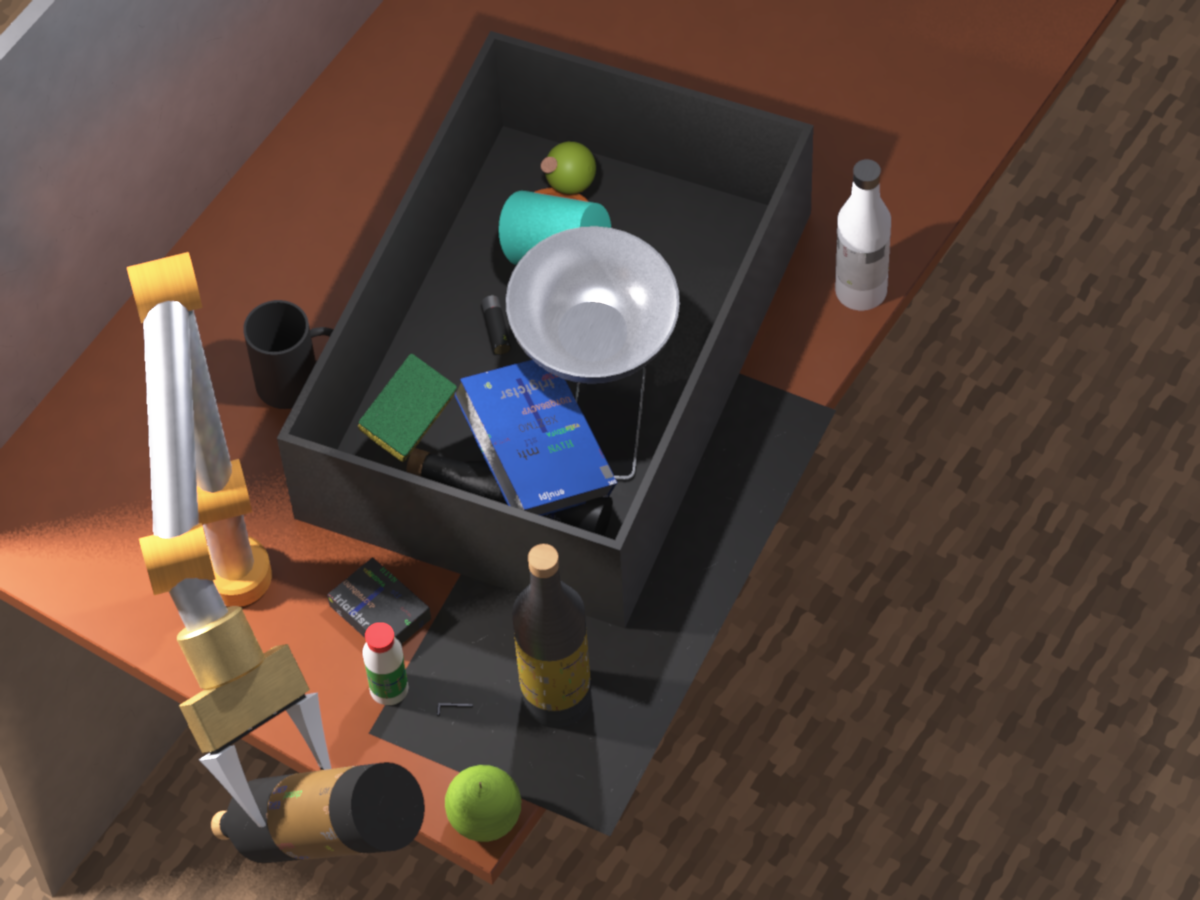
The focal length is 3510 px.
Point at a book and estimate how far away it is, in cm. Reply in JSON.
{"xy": [534, 438], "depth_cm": 385.3}
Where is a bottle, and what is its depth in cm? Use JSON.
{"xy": [327, 814], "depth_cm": 346.6}
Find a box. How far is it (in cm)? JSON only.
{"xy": [378, 602], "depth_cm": 385.1}
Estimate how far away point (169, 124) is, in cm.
400.2
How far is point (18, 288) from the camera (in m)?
3.87
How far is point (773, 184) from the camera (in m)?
4.11
